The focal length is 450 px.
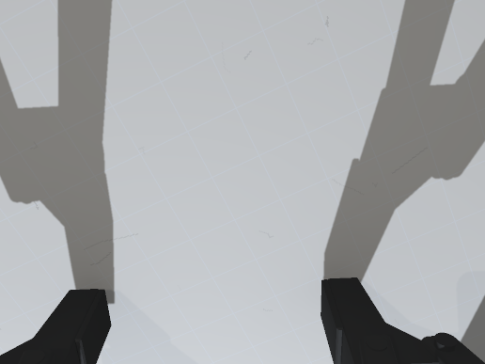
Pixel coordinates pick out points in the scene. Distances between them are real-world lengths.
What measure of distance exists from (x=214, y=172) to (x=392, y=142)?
48 millimetres

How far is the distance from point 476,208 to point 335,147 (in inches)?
1.75

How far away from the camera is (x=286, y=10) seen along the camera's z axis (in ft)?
0.35

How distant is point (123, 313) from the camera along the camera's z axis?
0.14 meters

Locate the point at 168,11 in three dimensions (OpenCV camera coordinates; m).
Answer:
(-0.017, -0.040, 0.106)

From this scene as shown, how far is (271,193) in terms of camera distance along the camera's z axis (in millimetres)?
123

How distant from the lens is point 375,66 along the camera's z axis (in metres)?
0.11

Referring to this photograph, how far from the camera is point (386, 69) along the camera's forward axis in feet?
0.37

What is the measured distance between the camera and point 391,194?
12.3cm

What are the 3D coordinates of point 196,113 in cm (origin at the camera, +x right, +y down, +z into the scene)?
(-1.2, -1.7, 11.5)

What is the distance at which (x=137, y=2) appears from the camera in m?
0.11

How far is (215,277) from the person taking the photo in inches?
5.17

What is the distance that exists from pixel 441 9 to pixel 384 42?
0.048 feet

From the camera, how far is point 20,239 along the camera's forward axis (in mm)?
126

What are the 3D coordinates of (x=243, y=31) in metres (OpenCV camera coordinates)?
(0.000, -0.036, 0.108)
